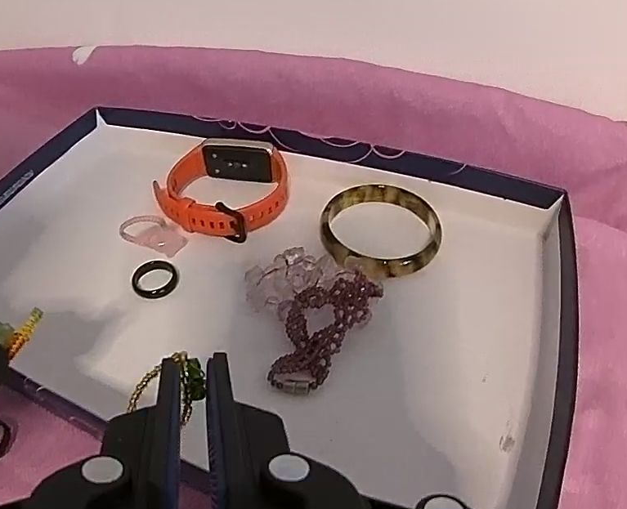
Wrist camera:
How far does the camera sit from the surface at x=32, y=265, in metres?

around 0.24 m

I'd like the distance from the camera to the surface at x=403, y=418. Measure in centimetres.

around 18 cm

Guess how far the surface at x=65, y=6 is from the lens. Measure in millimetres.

around 359 mm

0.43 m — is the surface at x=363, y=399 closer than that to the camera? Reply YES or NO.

YES

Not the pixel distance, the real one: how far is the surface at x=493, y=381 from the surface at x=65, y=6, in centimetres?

around 42 cm

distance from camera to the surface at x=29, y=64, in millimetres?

around 386 mm

